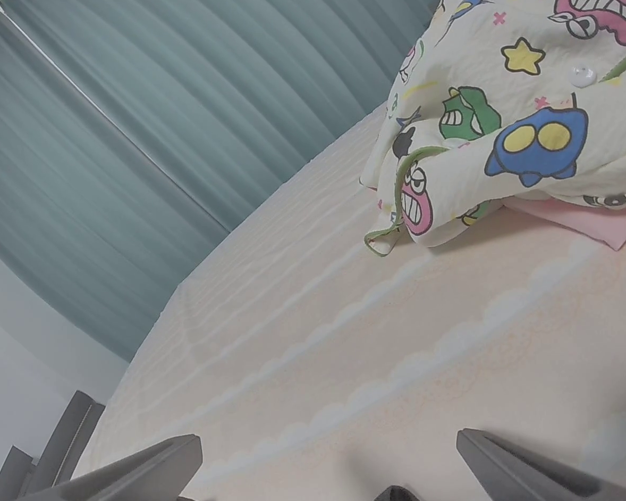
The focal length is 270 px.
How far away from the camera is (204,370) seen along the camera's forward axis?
322 mm

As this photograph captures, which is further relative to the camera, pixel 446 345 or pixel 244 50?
pixel 244 50

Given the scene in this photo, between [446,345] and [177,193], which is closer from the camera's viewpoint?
[446,345]

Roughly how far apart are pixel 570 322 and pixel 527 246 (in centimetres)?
5.7

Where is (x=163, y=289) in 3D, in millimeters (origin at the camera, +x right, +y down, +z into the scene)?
(-1043, 241, 1776)

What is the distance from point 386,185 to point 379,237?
4.8cm

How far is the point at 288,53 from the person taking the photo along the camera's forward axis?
1.232 meters

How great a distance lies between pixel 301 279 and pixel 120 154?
163.0cm

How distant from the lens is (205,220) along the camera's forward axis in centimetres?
158.1

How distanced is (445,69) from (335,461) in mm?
223

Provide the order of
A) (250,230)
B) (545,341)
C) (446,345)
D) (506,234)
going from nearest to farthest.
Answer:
(545,341) → (446,345) → (506,234) → (250,230)

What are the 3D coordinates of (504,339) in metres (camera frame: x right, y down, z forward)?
(0.089, 0.038, 0.106)

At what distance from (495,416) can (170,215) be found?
5.775ft

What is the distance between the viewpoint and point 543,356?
87mm

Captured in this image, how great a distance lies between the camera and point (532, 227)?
0.455 ft

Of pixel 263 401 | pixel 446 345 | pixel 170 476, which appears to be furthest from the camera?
pixel 263 401

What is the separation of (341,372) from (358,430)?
4.4 cm

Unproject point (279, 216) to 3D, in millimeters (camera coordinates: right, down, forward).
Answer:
(-82, -85, 693)

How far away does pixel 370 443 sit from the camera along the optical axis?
112 millimetres

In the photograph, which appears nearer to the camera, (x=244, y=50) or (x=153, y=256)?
(x=244, y=50)

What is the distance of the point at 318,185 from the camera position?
64.3 cm

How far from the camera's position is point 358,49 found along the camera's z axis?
1.235 meters

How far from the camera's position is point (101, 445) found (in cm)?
45.0
